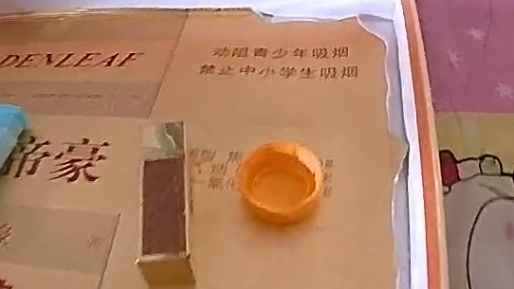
Which side of the frame, right or left, is free of the shallow orange-rimmed tray at [423, 117]?
left
If I push the shallow orange-rimmed tray at [423, 117] from its left side, will it move away from the centre or toward the centre of the photo?
away from the centre
